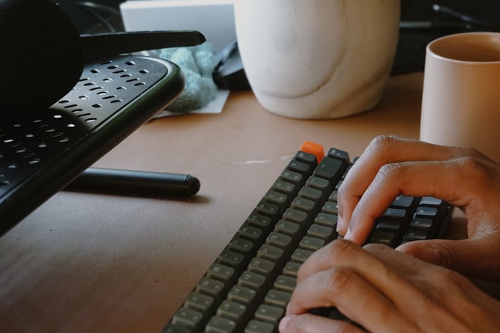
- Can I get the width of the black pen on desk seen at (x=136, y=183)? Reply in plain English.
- Close to 0.7in.
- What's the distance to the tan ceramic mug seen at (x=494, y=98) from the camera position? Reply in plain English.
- Estimated at 37.0in.
